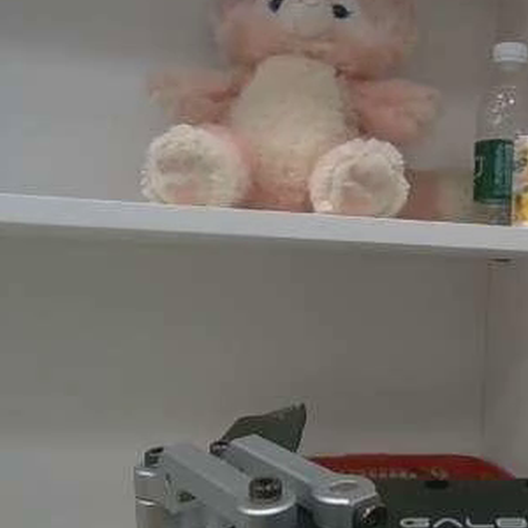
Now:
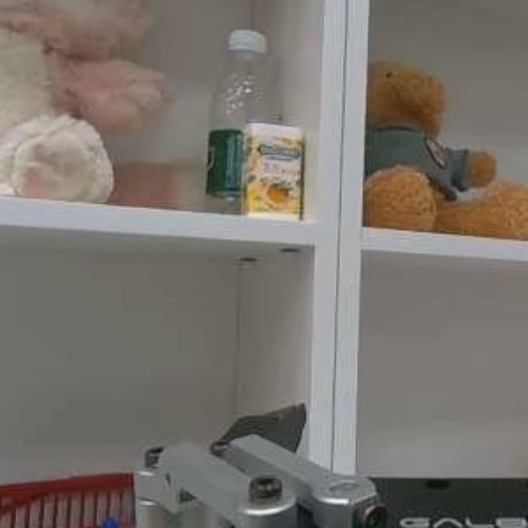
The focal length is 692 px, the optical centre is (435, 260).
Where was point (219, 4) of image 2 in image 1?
[469, 14]
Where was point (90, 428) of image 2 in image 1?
[361, 412]
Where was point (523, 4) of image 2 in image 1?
out of view
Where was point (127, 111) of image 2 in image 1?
[407, 127]
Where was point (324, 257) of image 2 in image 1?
out of view
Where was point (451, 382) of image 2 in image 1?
out of view
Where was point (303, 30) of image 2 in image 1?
out of view
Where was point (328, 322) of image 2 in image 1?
out of view
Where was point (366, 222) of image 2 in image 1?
out of view
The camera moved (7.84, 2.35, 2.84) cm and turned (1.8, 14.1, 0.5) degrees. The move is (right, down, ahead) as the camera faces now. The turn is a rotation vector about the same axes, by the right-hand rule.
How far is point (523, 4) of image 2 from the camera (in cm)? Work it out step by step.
In image 1: out of view, so can't triangulate
Depth by eye ≈ 87.2 cm
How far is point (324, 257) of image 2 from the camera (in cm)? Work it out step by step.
In image 1: out of view, so can't triangulate
Depth by eye ≈ 53.0 cm
